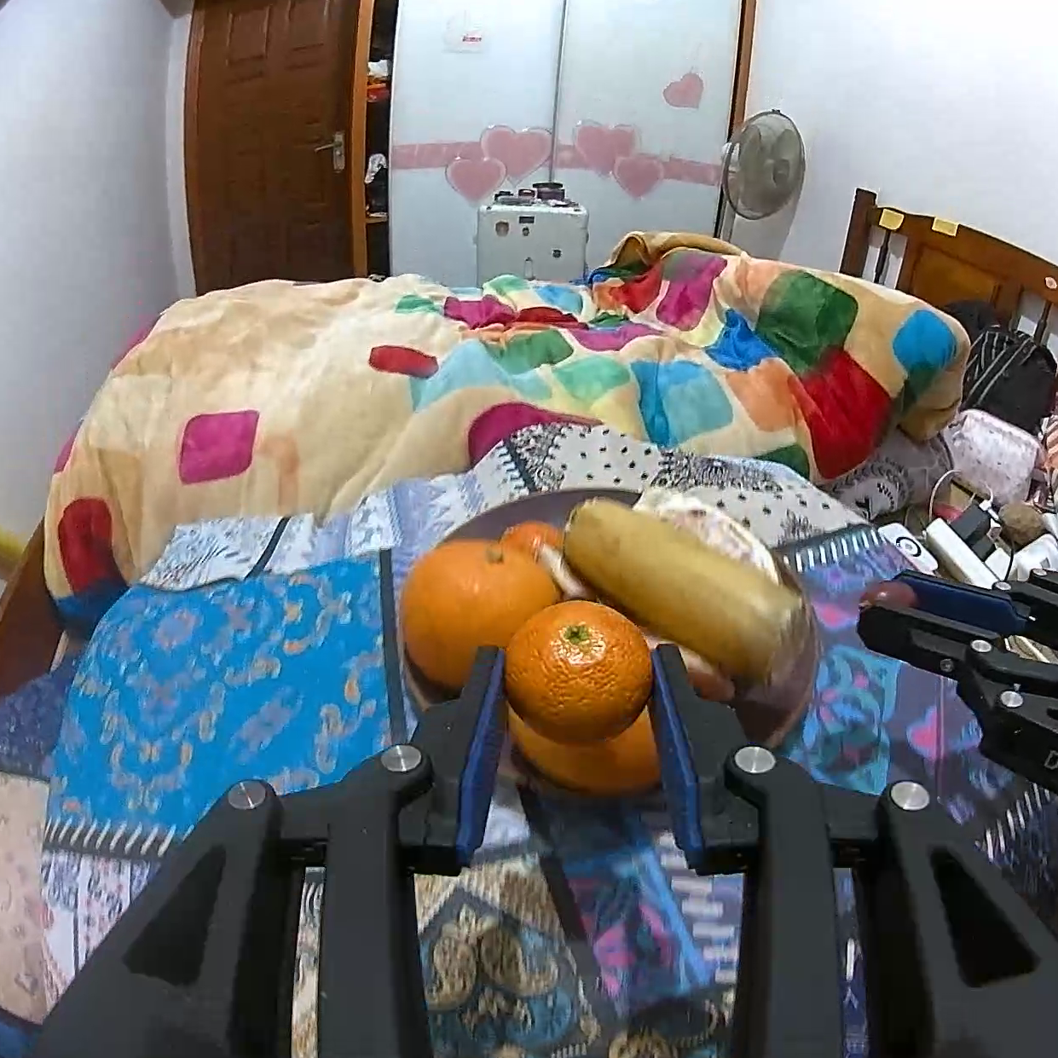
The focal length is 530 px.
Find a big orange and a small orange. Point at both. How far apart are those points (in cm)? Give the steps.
Big orange: pixel (472, 591), depth: about 18.9 cm
Small orange: pixel (576, 672), depth: about 10.4 cm
Offset in the image plane: about 3.9 cm
Depth offset = 18.9 - 10.4 = 8.5 cm
Total distance = sqrt(offset in the image plane^2 + depth offset^2) = sqrt(3.9^2 + 8.5^2) = 9.4 cm
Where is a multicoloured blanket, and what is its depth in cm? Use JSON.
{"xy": [263, 399], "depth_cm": 47.0}
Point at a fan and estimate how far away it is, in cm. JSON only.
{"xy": [766, 156], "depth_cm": 135.6}
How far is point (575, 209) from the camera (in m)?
1.498
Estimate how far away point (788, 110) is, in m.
1.425
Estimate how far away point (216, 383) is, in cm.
47.5
